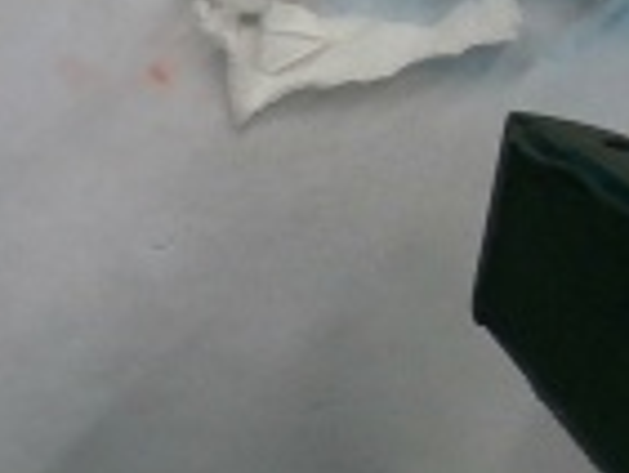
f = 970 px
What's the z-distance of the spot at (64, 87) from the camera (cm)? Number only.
14.8
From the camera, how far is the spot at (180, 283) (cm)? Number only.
13.2
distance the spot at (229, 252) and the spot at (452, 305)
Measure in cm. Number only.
3.0
